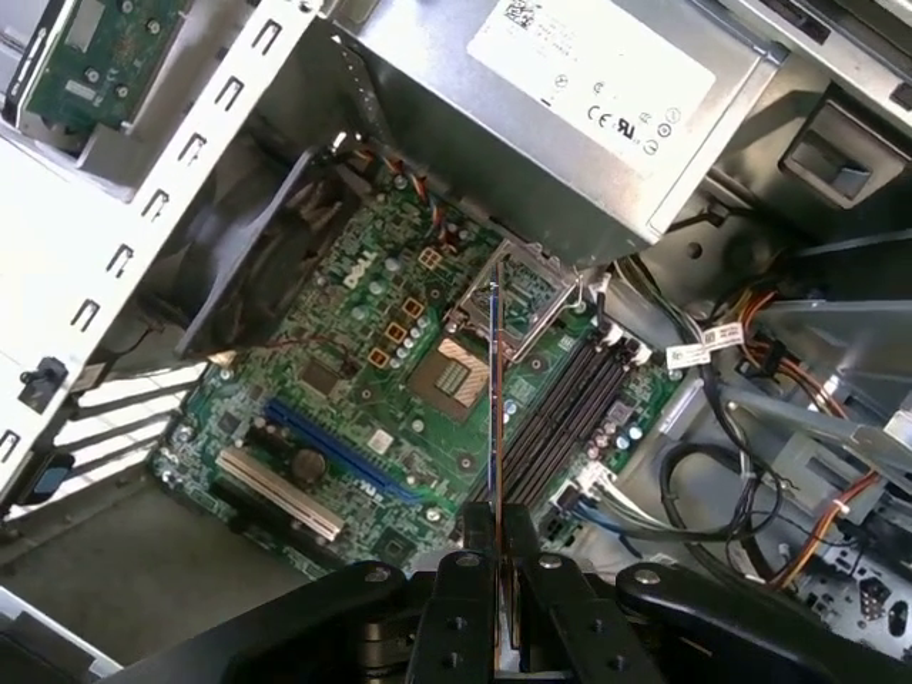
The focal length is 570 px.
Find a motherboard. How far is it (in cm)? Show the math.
Location: (337, 442)
Opposite edges: (292, 562), (548, 262)
Span in the image = √((548 - 292)² + (562 - 262)²) = 394 px
Physical span ≈ 24.5 cm
Distance from the camera = focal length × physical span / span in the image = 570 × 24.5 / 394 = 35.4 cm
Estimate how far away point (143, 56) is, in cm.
32.1
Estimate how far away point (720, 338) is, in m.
0.313
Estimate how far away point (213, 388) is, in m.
0.350
